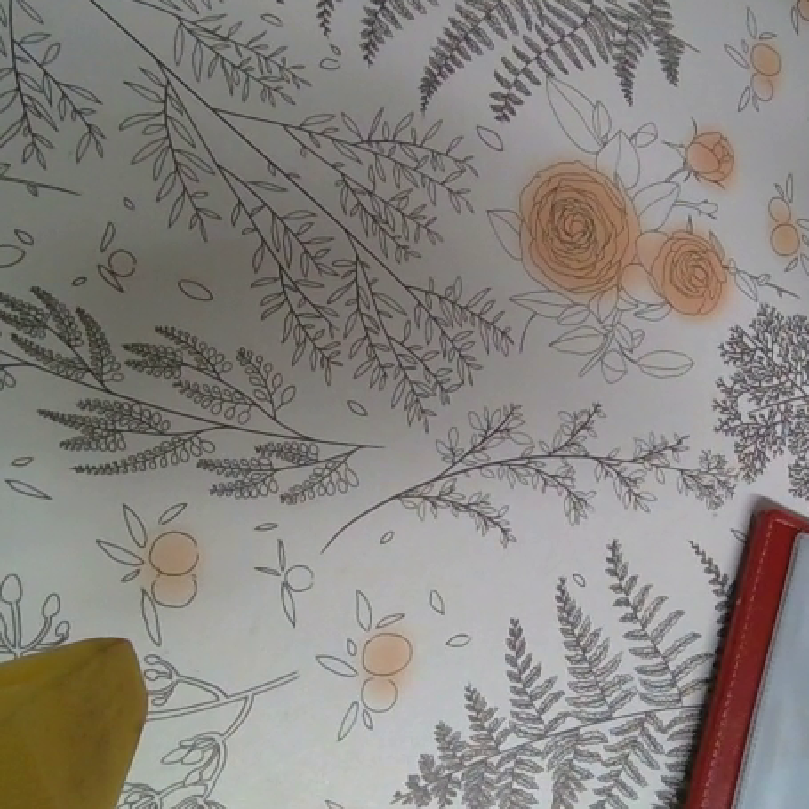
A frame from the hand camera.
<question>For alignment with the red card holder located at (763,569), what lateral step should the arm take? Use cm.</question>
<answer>Right 8.9 centimeters</answer>
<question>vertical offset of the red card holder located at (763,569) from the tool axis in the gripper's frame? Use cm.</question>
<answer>Down 6.7 centimeters</answer>
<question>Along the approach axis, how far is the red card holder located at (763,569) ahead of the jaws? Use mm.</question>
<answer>103 millimeters</answer>
